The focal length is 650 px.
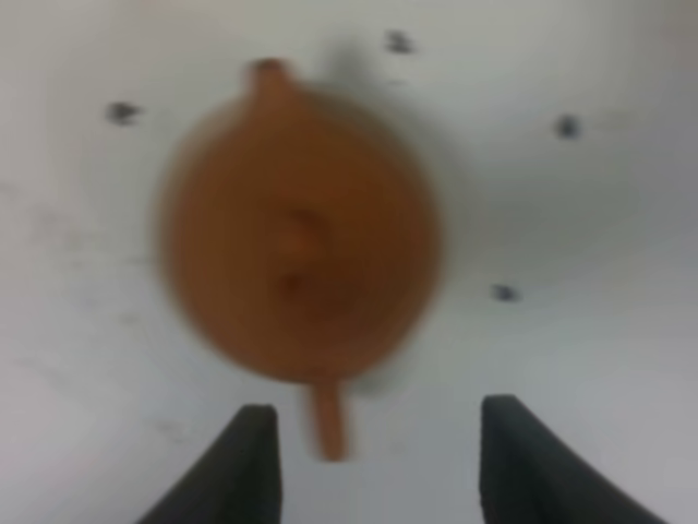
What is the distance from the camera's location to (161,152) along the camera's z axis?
24.8cm

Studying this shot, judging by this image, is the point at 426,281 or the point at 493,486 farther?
the point at 426,281

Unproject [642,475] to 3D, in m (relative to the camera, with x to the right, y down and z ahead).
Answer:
(0.115, 0.081, 0.259)

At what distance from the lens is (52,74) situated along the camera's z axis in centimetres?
24.4

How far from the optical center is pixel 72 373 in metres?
0.25

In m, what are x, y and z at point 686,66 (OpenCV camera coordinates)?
(0.131, -0.077, 0.255)

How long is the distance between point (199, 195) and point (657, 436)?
0.651 ft

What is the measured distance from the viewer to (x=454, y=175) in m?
0.25

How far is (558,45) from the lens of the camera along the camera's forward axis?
25.3 centimetres

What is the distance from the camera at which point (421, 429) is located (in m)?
0.26

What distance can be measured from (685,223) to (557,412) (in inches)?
3.46

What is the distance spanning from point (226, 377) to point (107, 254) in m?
0.06

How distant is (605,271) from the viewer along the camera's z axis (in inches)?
10.06

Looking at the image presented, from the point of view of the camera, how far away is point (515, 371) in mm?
255

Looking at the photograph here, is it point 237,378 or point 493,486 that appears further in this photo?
point 237,378

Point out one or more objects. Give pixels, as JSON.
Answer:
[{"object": "teapot", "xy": [296, 229]}]

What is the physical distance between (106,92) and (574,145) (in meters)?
0.18
